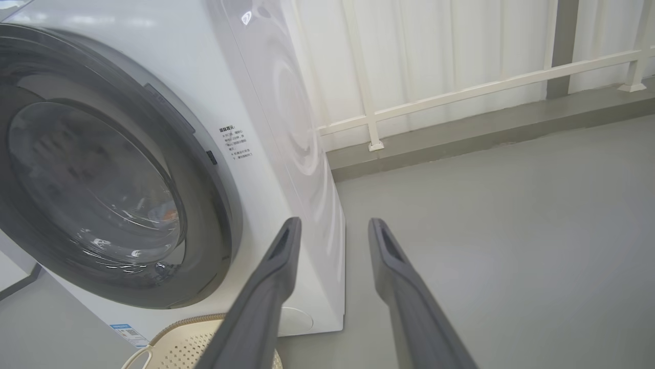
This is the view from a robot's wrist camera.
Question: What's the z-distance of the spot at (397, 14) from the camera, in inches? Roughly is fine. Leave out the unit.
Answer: 40

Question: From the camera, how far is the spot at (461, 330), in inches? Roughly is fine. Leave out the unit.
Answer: 20

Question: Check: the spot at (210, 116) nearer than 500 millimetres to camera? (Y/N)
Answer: Y

